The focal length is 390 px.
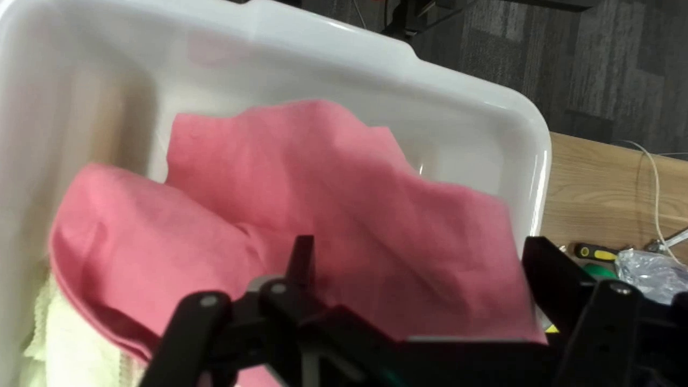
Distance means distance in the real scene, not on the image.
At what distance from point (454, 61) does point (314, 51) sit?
1.344 m

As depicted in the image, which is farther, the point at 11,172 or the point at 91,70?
the point at 91,70

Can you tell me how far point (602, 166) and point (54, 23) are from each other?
30.82 inches

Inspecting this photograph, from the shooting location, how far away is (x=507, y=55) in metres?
1.457

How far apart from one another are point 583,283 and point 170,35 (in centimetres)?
19.3

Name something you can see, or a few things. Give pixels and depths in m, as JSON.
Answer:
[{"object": "pale yellow cloth", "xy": [78, 338], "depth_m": 0.181}]

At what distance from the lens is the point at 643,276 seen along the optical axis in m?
0.645

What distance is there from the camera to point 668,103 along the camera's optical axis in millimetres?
1704

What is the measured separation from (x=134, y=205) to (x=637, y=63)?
2039mm

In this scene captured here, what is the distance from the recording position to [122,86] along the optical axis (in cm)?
22.9

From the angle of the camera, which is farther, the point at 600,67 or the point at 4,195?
the point at 600,67

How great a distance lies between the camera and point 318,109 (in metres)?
0.145

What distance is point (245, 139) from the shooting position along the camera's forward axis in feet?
0.728

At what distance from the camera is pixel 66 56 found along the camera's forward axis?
17.9 cm

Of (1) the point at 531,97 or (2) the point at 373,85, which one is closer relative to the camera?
(2) the point at 373,85

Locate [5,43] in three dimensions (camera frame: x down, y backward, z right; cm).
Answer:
(-5.7, -14.7, -12.7)

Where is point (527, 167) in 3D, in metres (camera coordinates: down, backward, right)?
(-0.016, -0.224, 0.103)

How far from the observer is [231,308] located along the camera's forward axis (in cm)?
11.1
